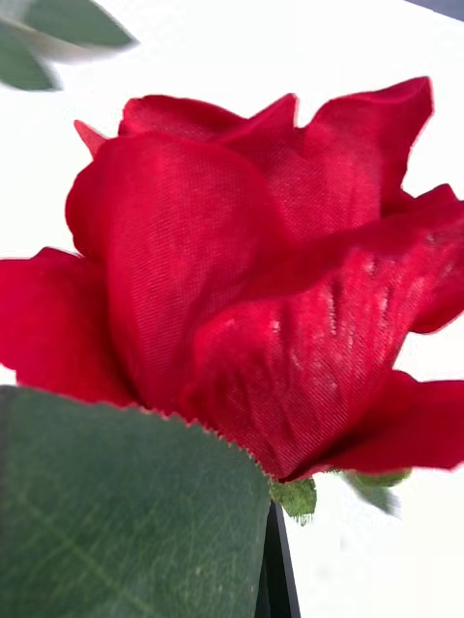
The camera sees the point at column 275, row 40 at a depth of 11 inches.
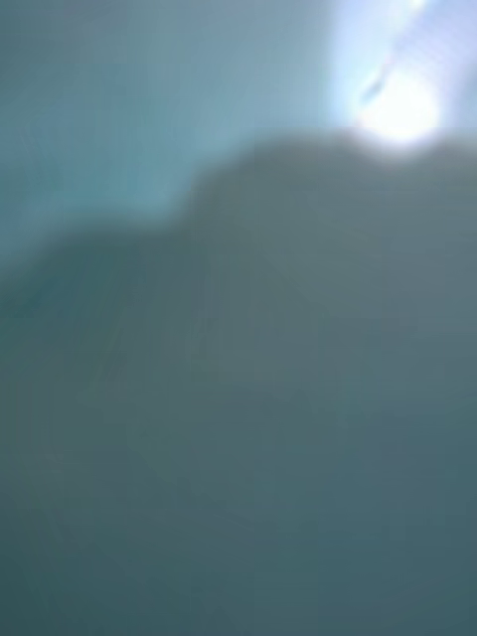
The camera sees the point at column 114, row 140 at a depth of 5 inches.
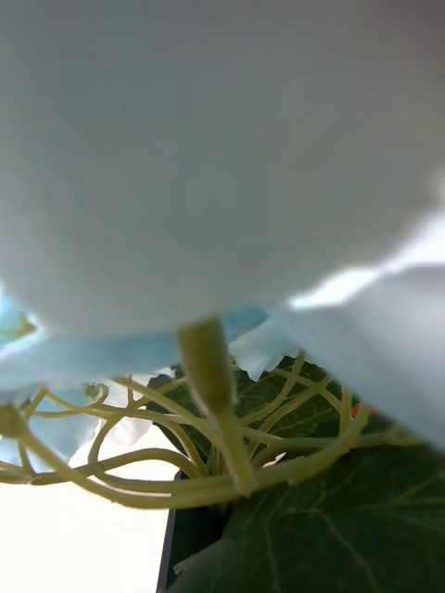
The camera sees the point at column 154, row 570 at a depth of 12 inches.
